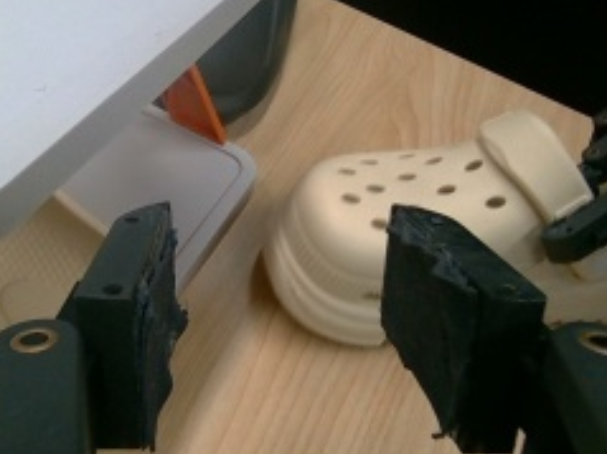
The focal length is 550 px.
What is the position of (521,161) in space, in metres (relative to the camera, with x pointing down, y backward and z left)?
(-0.031, -0.280, -0.103)

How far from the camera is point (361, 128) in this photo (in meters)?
0.429

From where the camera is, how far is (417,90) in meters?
0.487

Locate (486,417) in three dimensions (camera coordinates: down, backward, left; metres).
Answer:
(0.027, -0.082, -0.026)

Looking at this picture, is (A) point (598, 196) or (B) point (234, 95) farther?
(B) point (234, 95)

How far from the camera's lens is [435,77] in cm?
50.9

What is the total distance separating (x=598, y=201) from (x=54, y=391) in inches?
10.55

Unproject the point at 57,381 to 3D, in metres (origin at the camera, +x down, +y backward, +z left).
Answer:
(0.018, -0.060, 0.028)

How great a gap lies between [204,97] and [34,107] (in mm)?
238

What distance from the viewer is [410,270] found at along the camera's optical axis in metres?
0.098

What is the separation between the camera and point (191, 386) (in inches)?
10.07

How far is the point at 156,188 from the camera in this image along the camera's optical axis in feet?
1.039

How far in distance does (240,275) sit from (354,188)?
0.082 m

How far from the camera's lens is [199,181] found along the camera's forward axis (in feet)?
1.080

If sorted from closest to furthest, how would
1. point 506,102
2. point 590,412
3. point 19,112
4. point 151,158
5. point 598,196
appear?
point 590,412, point 19,112, point 598,196, point 151,158, point 506,102

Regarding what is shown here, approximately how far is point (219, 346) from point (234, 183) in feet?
0.350

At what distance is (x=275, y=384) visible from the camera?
27.1cm

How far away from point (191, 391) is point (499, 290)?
204mm

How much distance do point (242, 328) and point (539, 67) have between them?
64.2 centimetres

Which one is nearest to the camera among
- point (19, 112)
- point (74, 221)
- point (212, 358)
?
point (19, 112)

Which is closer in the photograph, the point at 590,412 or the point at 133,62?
the point at 590,412

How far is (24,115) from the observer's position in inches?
3.99

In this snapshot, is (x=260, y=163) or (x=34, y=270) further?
(x=260, y=163)
